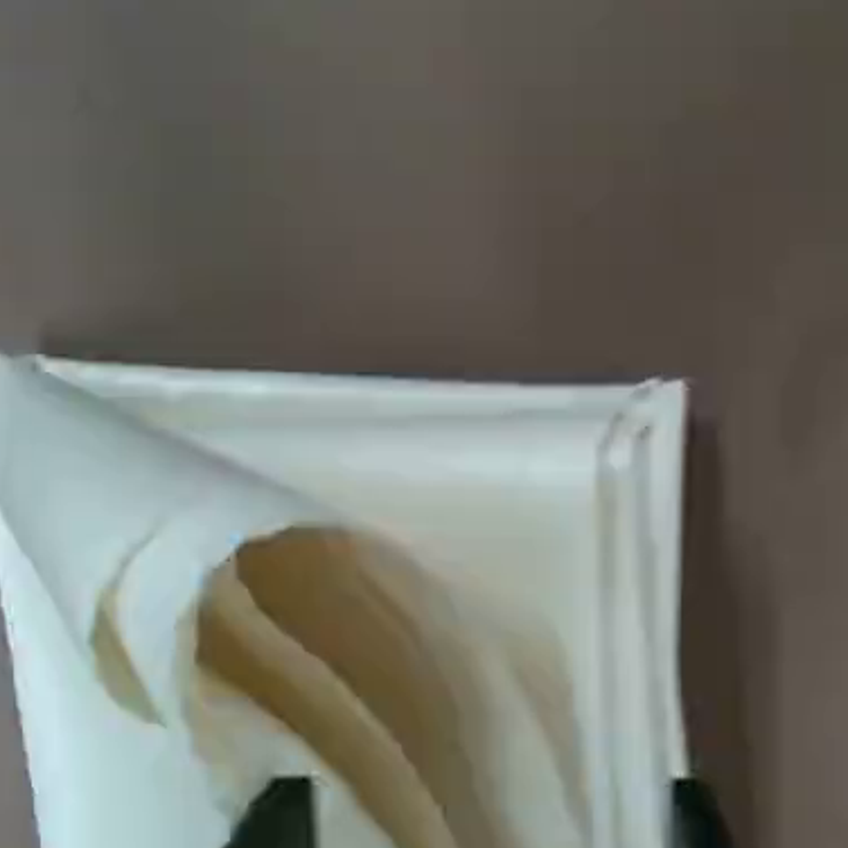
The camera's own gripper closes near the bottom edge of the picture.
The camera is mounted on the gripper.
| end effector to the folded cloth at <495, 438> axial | 68 mm |
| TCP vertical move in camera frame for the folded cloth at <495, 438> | up |
